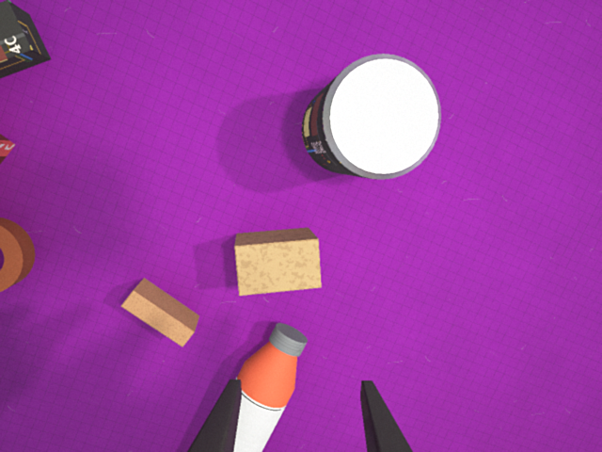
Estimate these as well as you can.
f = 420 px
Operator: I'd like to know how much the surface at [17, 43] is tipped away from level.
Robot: 0°
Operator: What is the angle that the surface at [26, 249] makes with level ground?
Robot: 90°
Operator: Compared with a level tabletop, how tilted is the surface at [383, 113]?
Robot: 0°
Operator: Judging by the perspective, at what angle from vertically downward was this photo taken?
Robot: 12°
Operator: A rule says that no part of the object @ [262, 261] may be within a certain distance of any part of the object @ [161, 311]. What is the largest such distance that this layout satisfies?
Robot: 5.0 centimeters
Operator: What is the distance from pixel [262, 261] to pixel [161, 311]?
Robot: 9.1 centimeters
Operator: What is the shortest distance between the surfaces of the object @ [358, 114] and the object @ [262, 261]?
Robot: 5.2 centimeters
